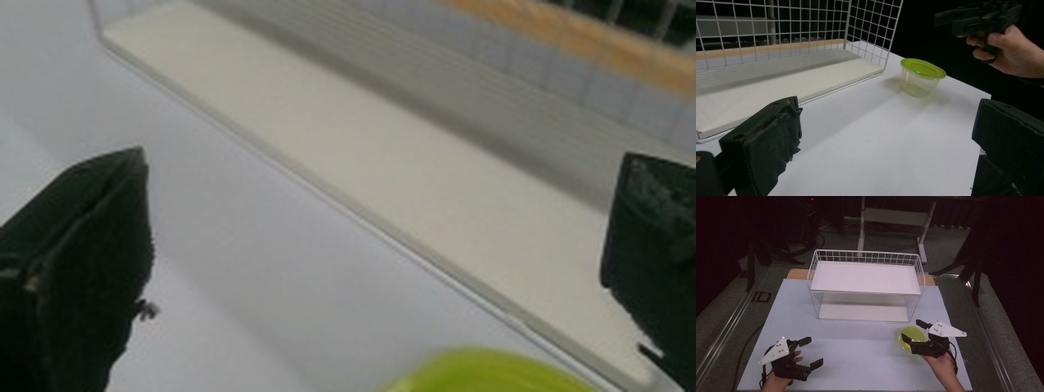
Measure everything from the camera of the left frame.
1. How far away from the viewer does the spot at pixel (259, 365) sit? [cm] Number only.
26.0
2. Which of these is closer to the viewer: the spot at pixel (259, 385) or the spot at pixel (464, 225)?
spot at pixel (259, 385)
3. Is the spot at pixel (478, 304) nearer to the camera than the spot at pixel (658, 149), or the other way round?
spot at pixel (478, 304)
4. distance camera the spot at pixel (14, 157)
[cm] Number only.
34.3
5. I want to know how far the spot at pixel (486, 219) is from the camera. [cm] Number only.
30.5
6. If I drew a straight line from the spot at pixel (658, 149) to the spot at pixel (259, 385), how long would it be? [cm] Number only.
25.1
